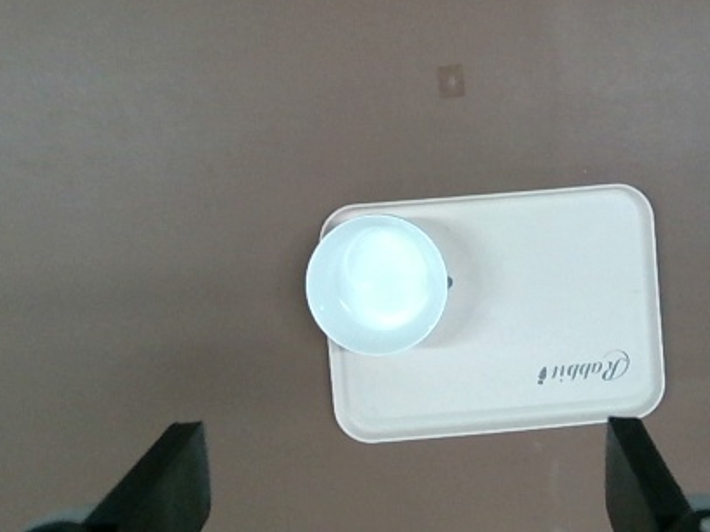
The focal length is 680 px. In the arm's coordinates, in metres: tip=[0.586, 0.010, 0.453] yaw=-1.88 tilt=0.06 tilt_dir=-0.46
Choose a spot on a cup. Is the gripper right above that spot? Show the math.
Cup: pixel (375, 282)
Spot straight below the gripper: (438, 230)
Gap right in the picture ≈ -0.057 m
Gap up in the picture ≈ -0.044 m
Picture right, in the arm's axes = (cos(yaw), sin(yaw)) = (cos(-1.88), sin(-1.88)) = (-0.304, -0.953)
Picture up, in the arm's axes = (-sin(yaw), cos(yaw)) = (0.953, -0.304)
Move = gap right * picture right + gap up * picture up = -0.057 * (-0.304, -0.953) + (-0.044) * (0.953, -0.304) = (-0.025, 0.068) m
Target = tip + move = (0.586, 0.010) + (-0.025, 0.068) = (0.561, 0.078) m
Length of the move = sqrt((-0.025)^2 + 0.068^2) = 0.072 m
Lined up (within 0.02 m)? 0.072 >= 0.02, so no
